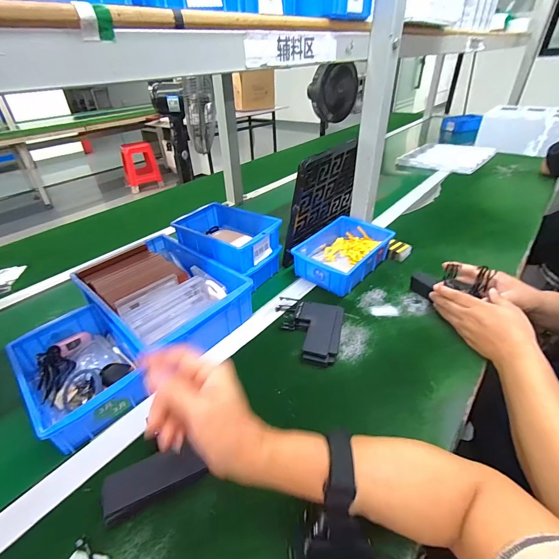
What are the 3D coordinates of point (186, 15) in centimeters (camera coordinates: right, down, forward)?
(-9.2, -25.9, 28.2)

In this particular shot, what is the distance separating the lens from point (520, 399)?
0.406 meters

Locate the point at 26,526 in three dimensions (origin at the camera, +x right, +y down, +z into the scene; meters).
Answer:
(-0.261, 0.253, 0.313)

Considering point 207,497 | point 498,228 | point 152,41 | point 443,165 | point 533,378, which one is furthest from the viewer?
point 443,165

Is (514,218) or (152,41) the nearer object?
(152,41)

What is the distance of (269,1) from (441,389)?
0.582m

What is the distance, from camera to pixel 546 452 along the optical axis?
362 mm

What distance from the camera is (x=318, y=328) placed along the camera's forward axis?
510mm

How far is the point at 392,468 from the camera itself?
11.33 inches

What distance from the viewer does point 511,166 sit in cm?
124.4

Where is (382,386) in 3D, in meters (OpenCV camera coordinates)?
(0.141, 0.147, 0.442)

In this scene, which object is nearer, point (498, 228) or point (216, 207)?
point (216, 207)

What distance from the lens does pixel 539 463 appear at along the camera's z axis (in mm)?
362

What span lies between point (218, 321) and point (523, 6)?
2.712 m

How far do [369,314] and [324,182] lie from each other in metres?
0.279

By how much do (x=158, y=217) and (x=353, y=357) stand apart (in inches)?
37.92

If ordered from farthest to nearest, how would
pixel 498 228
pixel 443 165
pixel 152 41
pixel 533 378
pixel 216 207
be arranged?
pixel 443 165 > pixel 498 228 > pixel 216 207 > pixel 533 378 > pixel 152 41

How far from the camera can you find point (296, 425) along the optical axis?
39.6 cm

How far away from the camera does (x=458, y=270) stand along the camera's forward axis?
529mm

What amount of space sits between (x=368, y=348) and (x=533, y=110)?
1699 mm

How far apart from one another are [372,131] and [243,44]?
346 mm

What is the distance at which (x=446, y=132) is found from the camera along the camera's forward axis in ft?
6.141

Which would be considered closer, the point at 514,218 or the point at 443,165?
the point at 514,218
